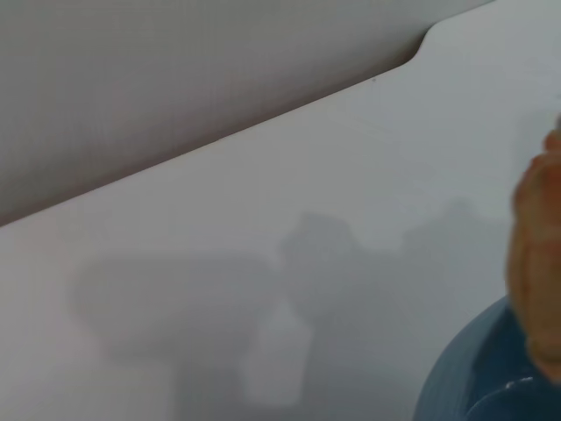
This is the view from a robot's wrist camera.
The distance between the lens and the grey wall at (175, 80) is 303 mm.
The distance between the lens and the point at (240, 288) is 284 mm.
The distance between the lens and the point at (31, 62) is 244 mm.
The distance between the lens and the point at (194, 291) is 280 mm.
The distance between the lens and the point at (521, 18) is 429 mm.
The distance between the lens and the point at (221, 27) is 290 mm.
